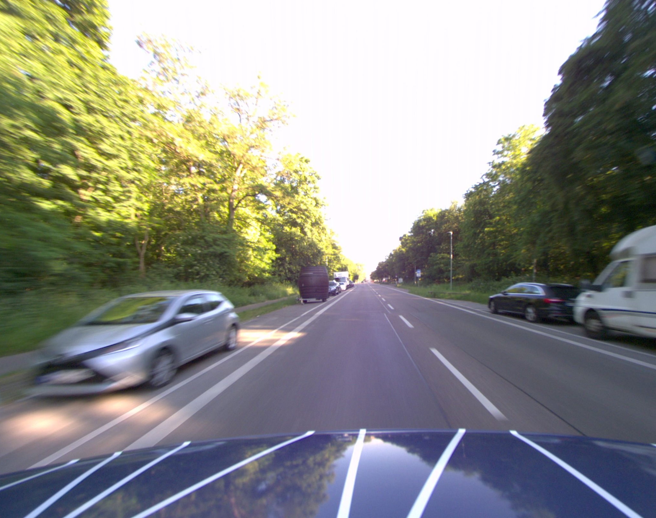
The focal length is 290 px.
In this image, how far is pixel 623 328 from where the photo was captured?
576 centimetres

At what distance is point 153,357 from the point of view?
14.8ft

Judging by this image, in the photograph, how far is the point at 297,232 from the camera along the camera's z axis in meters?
42.1

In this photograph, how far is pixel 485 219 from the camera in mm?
34657

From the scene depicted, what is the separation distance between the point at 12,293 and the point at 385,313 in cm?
1261

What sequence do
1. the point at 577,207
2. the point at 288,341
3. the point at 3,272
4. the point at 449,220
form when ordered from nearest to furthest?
the point at 288,341 → the point at 3,272 → the point at 577,207 → the point at 449,220

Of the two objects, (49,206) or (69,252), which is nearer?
(69,252)

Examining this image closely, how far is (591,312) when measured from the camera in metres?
6.84

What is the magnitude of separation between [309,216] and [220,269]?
20.7 m

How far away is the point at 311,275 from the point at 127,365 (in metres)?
17.7

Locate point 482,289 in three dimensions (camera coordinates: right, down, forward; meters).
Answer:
(16.61, 3.18, 29.35)

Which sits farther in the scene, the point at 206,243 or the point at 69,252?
the point at 206,243

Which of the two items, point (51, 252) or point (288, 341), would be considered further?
point (51, 252)

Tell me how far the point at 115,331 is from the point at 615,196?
1716 centimetres

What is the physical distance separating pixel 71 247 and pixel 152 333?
34.2 ft

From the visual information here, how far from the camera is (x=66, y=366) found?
4.12 m

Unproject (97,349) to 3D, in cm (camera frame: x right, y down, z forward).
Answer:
(-309, 125, 433)

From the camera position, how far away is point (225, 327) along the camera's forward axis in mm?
6585

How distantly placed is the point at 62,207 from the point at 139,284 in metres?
4.93

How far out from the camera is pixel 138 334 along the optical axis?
476 centimetres

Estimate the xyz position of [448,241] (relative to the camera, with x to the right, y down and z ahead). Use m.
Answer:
(21.58, -3.13, 50.22)

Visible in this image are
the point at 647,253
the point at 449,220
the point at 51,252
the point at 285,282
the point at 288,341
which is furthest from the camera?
the point at 449,220

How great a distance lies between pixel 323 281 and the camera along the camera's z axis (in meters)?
22.0
